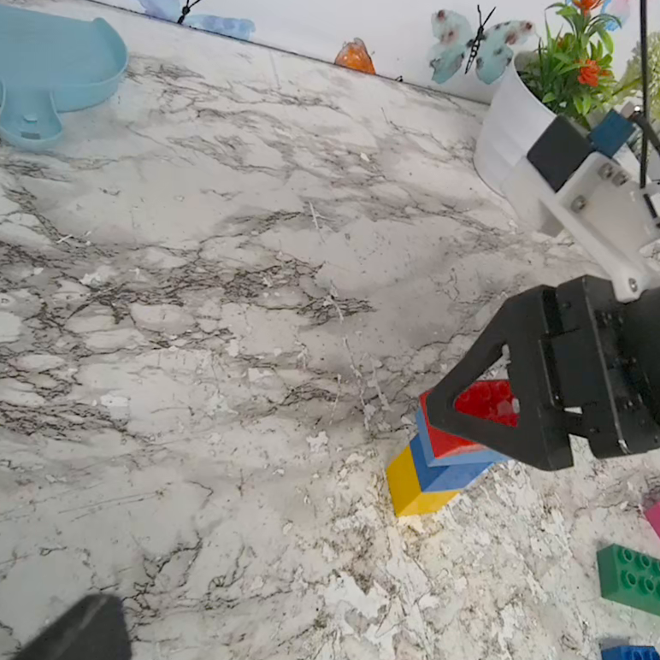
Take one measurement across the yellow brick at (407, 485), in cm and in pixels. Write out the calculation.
True span ≈ 4.1 cm
Edges: (386, 468), (436, 509)
Apparent span = √((436 − 386)² + (509 − 468)²) = 65 px
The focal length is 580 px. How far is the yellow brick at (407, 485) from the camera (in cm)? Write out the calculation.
Distance from the camera = focal length × true span ÷ apparent span = 580 × 4.1 ÷ 65 = 36.6 cm
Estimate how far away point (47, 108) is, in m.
0.401
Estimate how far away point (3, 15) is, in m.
0.483
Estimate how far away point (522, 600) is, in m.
0.382
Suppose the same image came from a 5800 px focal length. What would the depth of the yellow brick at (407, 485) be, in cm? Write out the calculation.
Distance from the camera = focal length × true span ÷ apparent span = 5800 × 4.1 ÷ 65 = 365.8 cm
